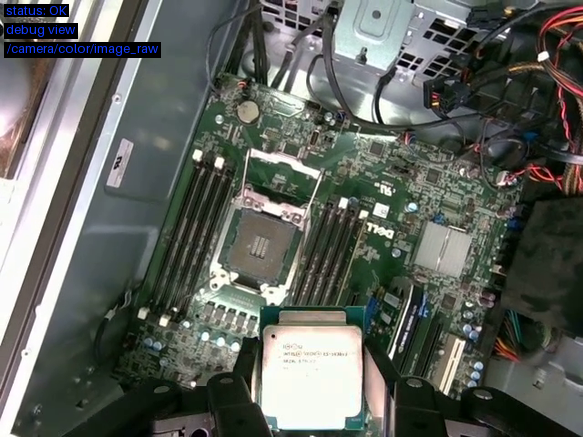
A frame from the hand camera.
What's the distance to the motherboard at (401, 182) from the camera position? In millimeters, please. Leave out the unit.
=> 335
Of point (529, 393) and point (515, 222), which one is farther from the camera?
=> point (515, 222)
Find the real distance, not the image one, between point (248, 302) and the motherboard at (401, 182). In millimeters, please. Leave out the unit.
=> 180
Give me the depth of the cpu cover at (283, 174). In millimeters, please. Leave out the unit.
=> 333
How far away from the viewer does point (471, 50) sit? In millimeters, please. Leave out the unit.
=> 282
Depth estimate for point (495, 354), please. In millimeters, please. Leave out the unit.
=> 311
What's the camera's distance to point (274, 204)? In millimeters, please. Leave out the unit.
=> 324
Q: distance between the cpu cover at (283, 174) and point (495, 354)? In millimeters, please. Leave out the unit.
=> 245
